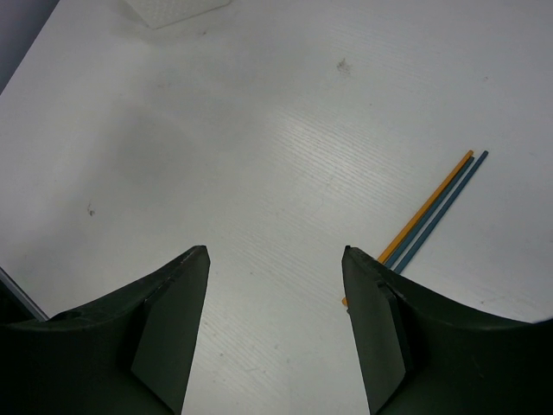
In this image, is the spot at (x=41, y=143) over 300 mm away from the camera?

Yes.

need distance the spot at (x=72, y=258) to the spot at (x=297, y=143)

They're about 31.8 cm apart.

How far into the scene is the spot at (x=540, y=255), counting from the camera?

Around 28.5 cm.

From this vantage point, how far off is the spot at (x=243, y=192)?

The camera is 37.7 cm from the spot at (x=243, y=192).

